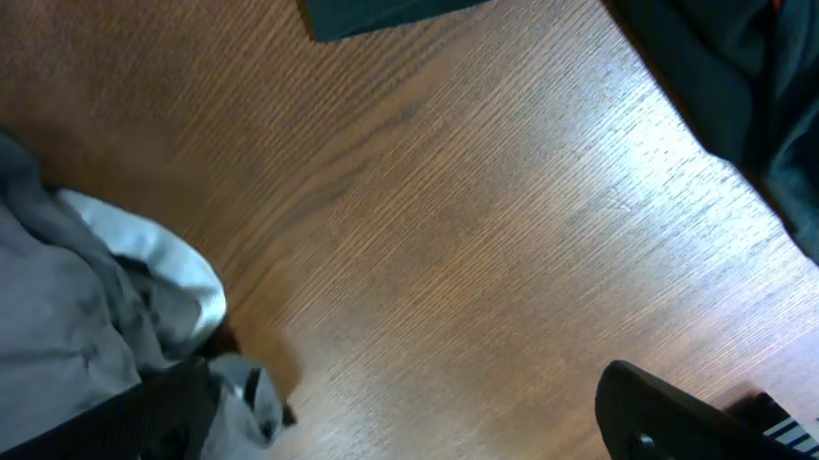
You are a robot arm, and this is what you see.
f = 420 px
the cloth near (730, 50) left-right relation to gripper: Right.
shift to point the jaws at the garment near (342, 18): Left by 2.7 centimeters, then up by 7.9 centimeters.
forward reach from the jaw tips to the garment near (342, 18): 11.9 centimeters.
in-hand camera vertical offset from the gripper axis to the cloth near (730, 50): Up by 6.8 centimeters.
